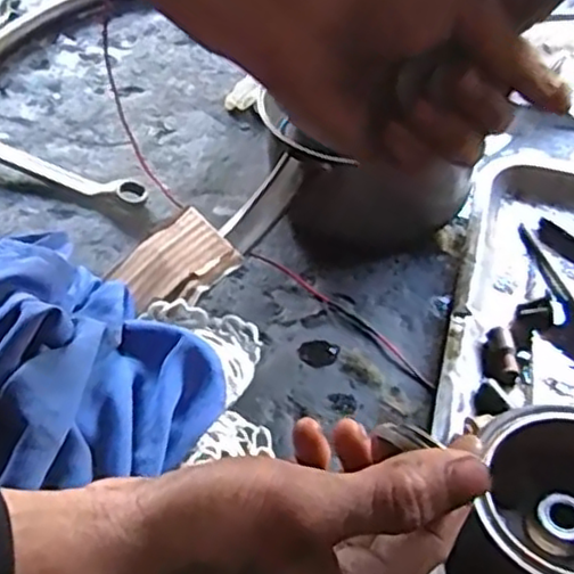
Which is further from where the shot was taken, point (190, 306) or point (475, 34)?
point (190, 306)

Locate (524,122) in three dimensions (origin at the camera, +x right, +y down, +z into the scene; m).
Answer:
(0.212, -0.146, 0.679)

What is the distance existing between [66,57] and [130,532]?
2.144ft

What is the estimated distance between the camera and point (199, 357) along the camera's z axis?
0.408m

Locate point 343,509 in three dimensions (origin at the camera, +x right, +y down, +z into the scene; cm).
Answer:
(1.6, 6.5, 21.5)

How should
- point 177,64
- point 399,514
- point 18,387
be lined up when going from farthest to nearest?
point 177,64 > point 18,387 > point 399,514

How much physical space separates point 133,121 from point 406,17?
1.423 feet

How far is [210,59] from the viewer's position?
764 millimetres

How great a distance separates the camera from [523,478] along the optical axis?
1.357 ft

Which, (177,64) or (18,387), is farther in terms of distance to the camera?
(177,64)

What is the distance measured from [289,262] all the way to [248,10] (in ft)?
0.928

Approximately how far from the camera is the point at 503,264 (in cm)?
53.7

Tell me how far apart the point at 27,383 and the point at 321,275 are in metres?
0.248

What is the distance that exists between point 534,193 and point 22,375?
0.407 meters

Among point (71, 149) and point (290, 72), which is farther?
point (71, 149)

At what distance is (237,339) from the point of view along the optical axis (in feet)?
1.495

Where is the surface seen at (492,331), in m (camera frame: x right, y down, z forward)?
(0.135, 0.030, 0.492)

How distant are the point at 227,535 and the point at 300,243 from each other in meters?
0.375

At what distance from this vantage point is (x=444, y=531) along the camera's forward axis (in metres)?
0.254

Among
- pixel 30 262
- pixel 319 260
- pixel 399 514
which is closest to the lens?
pixel 399 514

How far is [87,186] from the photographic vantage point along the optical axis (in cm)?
61.0

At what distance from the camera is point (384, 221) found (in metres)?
0.546

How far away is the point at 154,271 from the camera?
1.600ft
